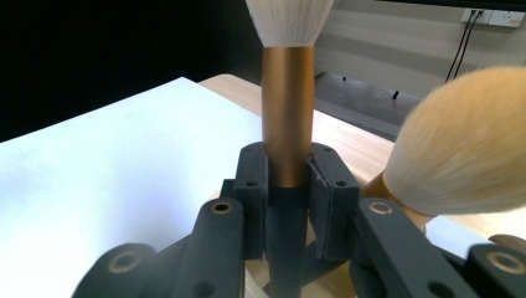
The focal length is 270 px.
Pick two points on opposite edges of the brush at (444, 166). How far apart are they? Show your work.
Real span ≈ 4.2 cm
Edge pixels: (444, 85), (444, 214)
Apparent span = 214 − 85 = 129 px
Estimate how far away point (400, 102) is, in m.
1.65
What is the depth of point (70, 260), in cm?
23.2
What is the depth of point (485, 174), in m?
0.07
